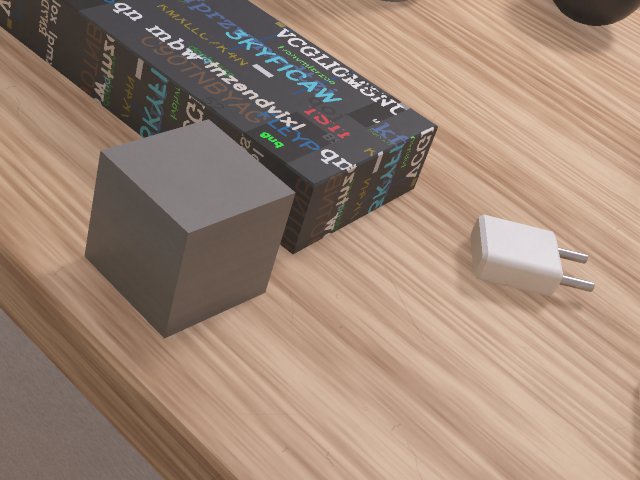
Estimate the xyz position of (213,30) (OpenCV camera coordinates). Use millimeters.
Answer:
(-48, -95, 465)

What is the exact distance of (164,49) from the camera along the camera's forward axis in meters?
0.441

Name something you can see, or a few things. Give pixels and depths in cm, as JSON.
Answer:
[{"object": "plug", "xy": [521, 257], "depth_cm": 42.8}]

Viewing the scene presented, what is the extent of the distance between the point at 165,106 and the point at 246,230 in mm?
101

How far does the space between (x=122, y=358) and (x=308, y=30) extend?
10.86 inches

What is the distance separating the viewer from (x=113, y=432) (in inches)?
54.07

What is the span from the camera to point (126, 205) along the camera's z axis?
35.2cm

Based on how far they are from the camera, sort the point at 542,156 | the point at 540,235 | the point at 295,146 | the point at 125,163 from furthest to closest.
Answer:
1. the point at 542,156
2. the point at 540,235
3. the point at 295,146
4. the point at 125,163

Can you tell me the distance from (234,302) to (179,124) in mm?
91

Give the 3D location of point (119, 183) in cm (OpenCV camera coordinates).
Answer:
(-6.8, -1.9, 35.1)

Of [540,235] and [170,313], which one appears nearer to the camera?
[170,313]

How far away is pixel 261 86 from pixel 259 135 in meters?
0.038

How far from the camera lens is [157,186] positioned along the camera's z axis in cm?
34.5

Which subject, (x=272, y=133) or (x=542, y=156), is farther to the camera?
(x=542, y=156)

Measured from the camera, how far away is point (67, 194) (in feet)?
1.336

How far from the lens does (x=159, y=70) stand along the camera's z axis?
427 mm

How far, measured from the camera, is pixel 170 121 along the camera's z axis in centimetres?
43.3

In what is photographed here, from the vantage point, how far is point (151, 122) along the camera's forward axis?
44.1 cm
